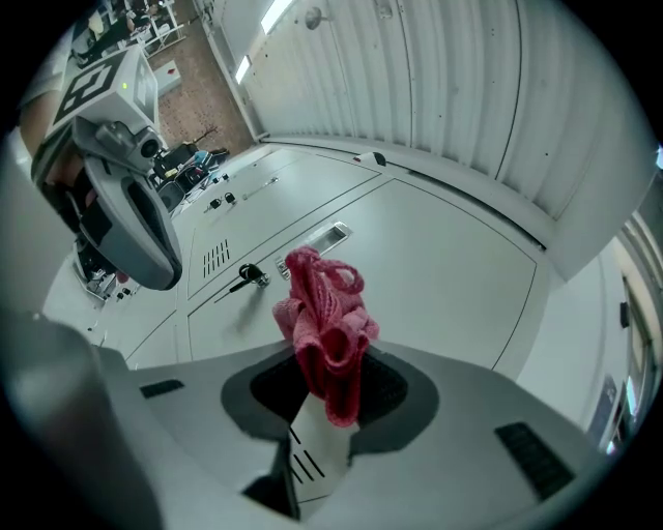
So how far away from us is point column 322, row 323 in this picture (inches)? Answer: 3.4 in.
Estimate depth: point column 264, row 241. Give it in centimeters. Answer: 23.4 cm.
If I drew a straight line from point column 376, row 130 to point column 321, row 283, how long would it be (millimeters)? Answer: 1748 mm.
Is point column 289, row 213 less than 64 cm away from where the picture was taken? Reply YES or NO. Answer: YES.
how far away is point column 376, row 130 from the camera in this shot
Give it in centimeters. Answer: 121.3 cm.
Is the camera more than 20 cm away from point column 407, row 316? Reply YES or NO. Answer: NO.
